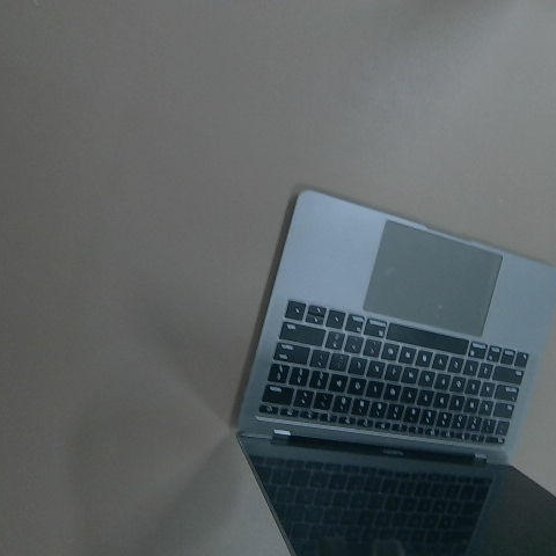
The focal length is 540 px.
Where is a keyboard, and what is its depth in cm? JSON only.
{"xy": [344, 370], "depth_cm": 47.9}
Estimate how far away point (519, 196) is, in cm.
54.1
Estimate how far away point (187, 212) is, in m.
0.421
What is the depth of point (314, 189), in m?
0.458
